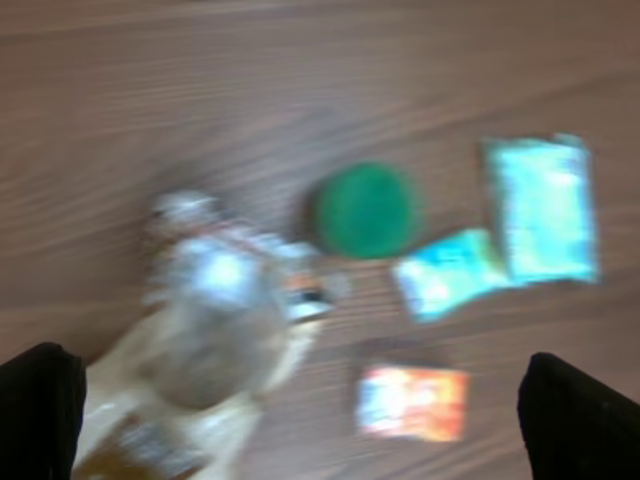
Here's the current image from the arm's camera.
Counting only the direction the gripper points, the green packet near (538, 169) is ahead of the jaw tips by 33 cm.
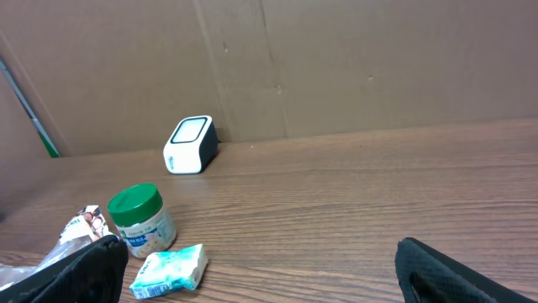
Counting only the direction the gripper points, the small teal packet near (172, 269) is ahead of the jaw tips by 15 cm.
